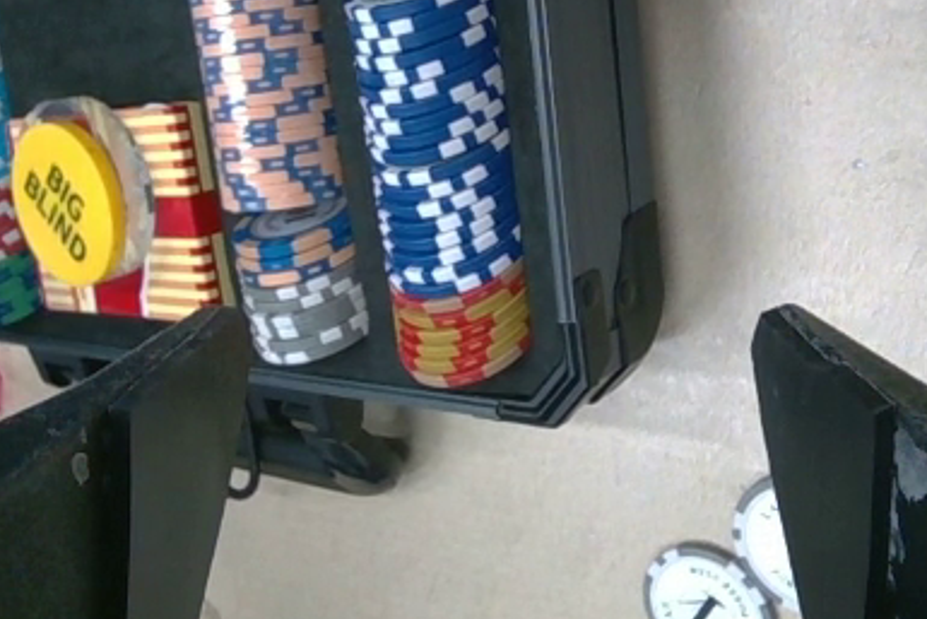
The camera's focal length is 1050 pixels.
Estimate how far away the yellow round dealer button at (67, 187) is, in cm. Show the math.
Actual size ≈ 4.9 cm
Endpoints: (62, 124), (77, 285)
Size in pixels = √((77 − 62)² + (285 − 124)²) = 162 px
Distance from the camera = focal length × actual size / size in pixels = 1050 × 4.9 / 162 = 31.8 cm
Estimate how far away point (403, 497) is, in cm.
36.1
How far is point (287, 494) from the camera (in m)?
0.40
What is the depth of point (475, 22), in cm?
23.5
